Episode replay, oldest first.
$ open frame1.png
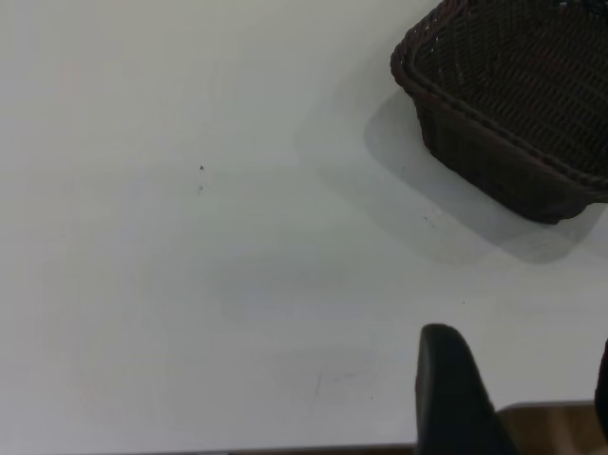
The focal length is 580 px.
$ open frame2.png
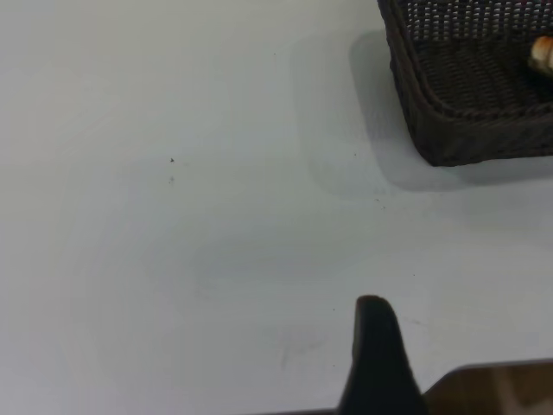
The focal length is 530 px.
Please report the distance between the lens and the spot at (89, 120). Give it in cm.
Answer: 52.5 centimetres
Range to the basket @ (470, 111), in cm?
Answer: 40.4 centimetres
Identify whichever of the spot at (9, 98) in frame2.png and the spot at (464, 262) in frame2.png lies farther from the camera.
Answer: the spot at (9, 98) in frame2.png
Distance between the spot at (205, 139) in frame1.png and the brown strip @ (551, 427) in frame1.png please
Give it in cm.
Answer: 36.0 centimetres
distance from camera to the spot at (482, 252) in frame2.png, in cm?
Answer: 46.9 centimetres
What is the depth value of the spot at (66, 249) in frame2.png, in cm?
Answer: 46.5 centimetres
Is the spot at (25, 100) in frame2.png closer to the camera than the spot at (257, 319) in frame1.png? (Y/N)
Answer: N
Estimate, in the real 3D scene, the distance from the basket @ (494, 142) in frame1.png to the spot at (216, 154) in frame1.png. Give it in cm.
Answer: 23.5 centimetres
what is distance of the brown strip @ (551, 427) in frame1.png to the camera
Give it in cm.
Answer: 41.5 centimetres
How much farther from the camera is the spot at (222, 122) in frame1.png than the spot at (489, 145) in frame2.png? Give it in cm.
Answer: 8.0 centimetres
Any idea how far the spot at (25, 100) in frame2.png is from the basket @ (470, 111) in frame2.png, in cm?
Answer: 42.1 centimetres
